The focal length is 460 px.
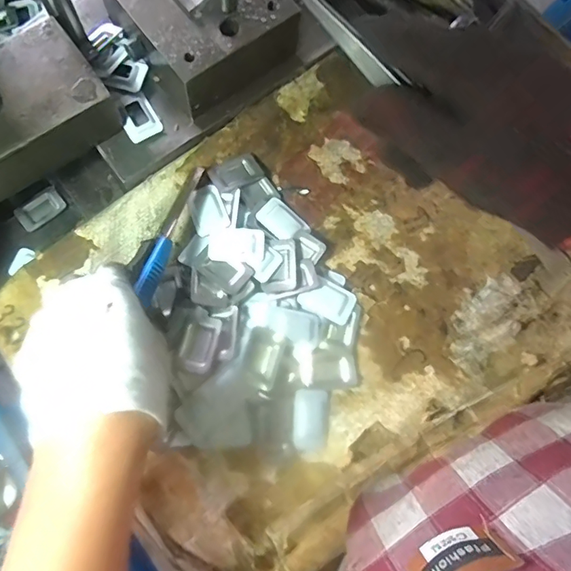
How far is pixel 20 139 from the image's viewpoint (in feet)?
0.975

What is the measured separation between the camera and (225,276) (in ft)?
1.094

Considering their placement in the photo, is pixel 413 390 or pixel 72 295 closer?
pixel 72 295

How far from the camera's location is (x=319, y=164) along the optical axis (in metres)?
0.377

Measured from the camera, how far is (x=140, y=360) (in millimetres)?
241

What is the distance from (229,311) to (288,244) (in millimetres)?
68

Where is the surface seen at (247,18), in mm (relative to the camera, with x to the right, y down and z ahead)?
(-27, -187, 332)

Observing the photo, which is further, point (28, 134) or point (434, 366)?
point (434, 366)

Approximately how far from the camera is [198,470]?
0.314 m

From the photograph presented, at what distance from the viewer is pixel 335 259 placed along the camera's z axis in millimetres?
360

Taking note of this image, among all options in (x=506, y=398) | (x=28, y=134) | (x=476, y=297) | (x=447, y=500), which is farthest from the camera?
(x=476, y=297)

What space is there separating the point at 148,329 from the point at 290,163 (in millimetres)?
188

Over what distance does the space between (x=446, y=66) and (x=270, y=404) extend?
0.746 ft

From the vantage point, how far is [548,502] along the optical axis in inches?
8.70

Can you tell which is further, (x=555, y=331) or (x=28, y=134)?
(x=555, y=331)

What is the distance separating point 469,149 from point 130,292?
0.203 m

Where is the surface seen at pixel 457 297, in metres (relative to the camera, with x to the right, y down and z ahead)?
(0.131, 0.010, 0.366)

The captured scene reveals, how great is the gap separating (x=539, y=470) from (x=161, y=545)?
22.5 centimetres

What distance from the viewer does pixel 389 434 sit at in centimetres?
33.1

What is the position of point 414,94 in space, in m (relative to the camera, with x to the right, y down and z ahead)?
(0.071, -0.106, 0.269)

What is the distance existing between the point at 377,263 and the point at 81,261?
0.730ft

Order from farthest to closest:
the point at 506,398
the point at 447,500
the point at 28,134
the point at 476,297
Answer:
the point at 476,297
the point at 506,398
the point at 28,134
the point at 447,500

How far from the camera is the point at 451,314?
1.191 ft
